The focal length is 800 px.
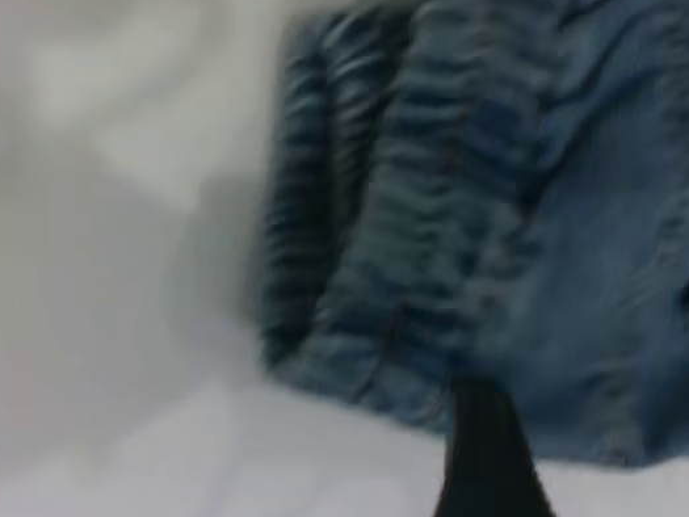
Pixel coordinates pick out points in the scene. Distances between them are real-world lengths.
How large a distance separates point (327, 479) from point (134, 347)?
2.79 inches

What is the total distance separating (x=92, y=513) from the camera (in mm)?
204

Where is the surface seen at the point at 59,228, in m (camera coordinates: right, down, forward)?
(-0.065, -0.007, 0.183)

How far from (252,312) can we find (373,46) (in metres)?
0.074

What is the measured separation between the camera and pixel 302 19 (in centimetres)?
19.8

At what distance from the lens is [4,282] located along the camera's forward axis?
18.0cm

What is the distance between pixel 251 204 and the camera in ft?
0.659

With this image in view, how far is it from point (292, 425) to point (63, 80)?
10.8 centimetres

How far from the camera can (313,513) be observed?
0.231 metres

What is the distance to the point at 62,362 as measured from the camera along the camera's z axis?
0.622ft

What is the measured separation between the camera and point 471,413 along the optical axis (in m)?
0.112

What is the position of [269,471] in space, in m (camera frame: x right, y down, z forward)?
(-0.021, 0.059, 0.224)

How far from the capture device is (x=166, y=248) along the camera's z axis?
0.194 meters

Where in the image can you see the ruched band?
(431, 193)

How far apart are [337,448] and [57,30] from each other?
132 millimetres
